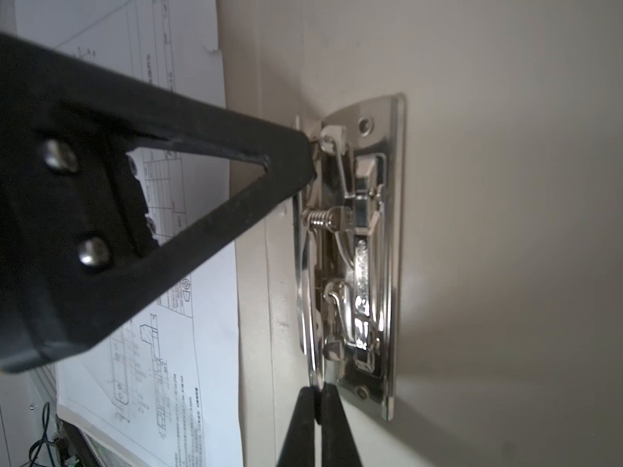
Operator: Does the gap between the lens and point 123,421 exceed 4 inches? True or false?
Robot: true
Operator: Is point 82,418 further back in the scene than the metal clip at 359,250? True or false?
Robot: true
Operator: Estimate the camera's range to point 330,311.
Robot: about 4 inches
Operator: 5 inches — is point 502,263 closer than that to the camera? True or false?
Robot: true
Operator: What's the z-distance of point 356,185 from the camera?
Robot: about 3 inches
Operator: Point 260,337 — depth?
Robot: about 5 inches
